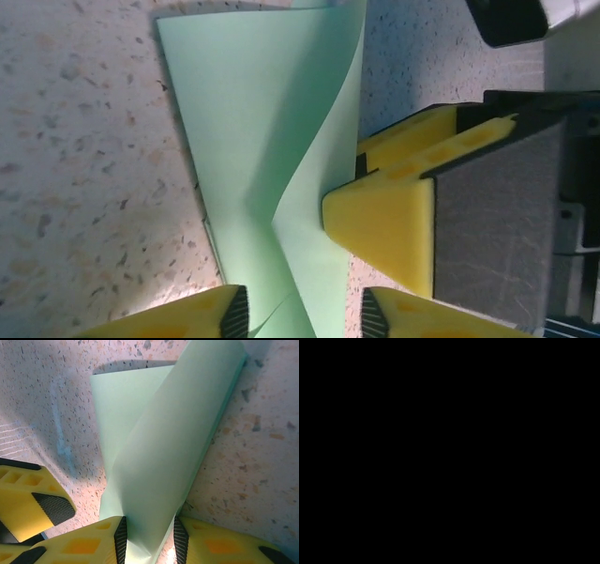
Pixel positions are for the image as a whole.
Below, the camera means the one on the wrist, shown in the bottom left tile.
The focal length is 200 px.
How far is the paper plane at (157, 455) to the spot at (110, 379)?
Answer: About 1.7 in.
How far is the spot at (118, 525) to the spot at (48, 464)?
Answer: About 6.3 in.
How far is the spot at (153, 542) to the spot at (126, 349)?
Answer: About 3.6 in.
